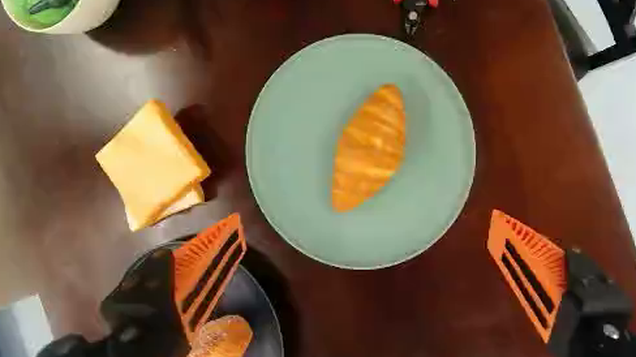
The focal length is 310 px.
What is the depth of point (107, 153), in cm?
38.1
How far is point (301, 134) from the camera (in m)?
0.36
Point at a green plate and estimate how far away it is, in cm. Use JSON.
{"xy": [295, 210], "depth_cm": 36.6}
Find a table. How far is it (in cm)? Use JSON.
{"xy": [392, 353], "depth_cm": 36.1}
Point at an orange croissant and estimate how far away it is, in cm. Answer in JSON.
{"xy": [369, 147], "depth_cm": 30.5}
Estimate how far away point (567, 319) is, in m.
0.11
